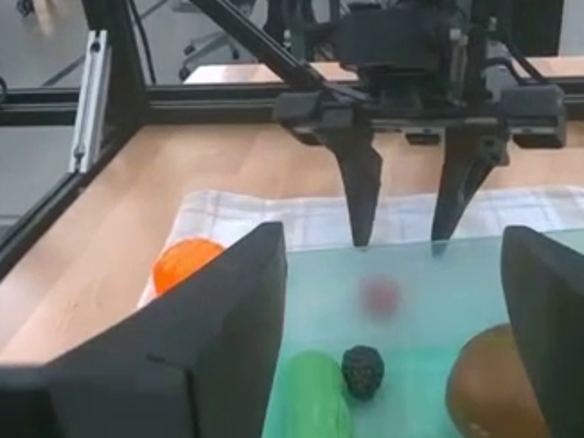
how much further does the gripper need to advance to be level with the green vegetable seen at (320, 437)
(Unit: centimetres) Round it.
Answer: 11
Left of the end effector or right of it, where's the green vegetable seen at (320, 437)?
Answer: left
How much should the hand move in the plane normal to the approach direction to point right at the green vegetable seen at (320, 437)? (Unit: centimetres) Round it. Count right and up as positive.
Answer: -2, -15
